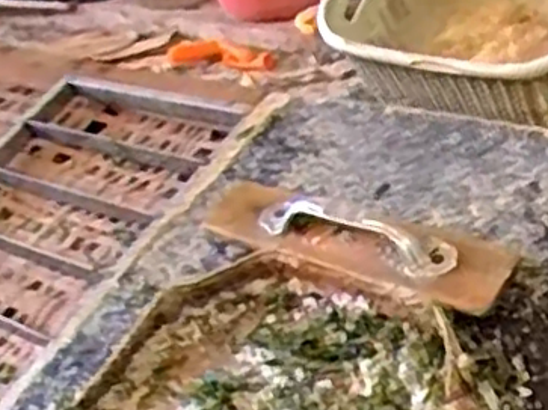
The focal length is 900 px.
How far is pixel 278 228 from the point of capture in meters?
0.613

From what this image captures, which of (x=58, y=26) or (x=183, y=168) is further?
(x=58, y=26)

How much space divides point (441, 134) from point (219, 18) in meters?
0.485

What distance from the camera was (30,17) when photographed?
1209mm

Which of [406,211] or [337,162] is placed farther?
[337,162]

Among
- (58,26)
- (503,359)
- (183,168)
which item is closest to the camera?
(503,359)

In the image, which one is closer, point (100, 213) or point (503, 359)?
point (503, 359)

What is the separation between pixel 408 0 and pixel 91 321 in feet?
1.522

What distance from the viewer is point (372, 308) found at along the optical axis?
0.555 meters

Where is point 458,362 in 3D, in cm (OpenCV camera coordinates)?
(9.9, 8.5, 48.7)

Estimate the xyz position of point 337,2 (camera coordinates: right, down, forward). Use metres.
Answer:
(0.058, -0.186, 0.827)

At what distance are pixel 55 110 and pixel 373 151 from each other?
15.08 inches

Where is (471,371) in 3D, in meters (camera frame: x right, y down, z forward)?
(0.108, 0.091, 0.496)

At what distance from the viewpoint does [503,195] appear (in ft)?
1.963

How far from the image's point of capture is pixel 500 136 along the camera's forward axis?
25.13 inches

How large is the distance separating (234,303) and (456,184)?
0.171m

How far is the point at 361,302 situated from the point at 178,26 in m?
0.633

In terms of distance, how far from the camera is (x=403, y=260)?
0.556m

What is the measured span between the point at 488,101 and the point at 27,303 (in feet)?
1.333

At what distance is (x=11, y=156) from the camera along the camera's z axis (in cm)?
87.4

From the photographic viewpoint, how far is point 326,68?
3.125ft

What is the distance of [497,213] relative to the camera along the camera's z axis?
23.19 inches

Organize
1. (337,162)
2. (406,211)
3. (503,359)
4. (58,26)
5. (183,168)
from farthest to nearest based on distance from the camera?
(58,26) > (183,168) > (337,162) > (406,211) > (503,359)
